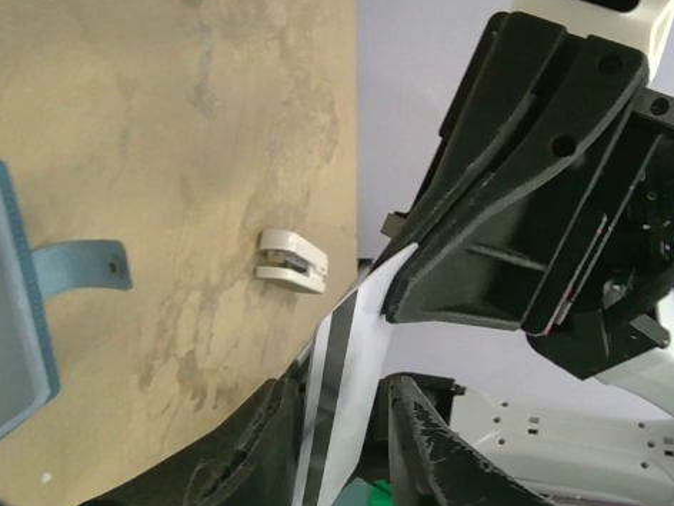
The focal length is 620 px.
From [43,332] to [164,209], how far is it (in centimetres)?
11.0

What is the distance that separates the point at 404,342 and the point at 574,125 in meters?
0.668

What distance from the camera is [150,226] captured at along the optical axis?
343mm

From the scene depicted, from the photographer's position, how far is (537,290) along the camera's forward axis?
21.5 cm

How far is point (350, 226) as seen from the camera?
0.749 meters

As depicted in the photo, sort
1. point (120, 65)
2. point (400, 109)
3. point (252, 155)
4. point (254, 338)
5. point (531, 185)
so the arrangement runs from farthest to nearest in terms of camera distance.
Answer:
point (400, 109), point (254, 338), point (252, 155), point (120, 65), point (531, 185)

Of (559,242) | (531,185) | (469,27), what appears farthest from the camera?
(469,27)

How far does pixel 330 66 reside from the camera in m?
0.619

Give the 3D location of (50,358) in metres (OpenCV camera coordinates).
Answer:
(-0.124, 0.046, 0.271)

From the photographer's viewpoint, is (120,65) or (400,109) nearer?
(120,65)

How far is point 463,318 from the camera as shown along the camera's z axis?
191 millimetres

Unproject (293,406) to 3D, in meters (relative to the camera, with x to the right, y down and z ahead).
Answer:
(-0.009, 0.034, 0.133)

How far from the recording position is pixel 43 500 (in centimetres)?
27.9

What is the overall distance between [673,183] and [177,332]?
11.10 inches

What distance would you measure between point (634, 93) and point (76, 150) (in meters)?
0.231

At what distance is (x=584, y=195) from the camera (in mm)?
207

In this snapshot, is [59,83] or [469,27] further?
[469,27]

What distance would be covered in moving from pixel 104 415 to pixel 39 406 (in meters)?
0.056

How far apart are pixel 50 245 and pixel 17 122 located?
2.06 inches

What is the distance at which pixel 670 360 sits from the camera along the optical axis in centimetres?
33.5

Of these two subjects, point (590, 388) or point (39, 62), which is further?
point (590, 388)

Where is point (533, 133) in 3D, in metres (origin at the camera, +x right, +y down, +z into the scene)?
(0.062, -0.038, 0.193)

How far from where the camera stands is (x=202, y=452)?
0.094 m
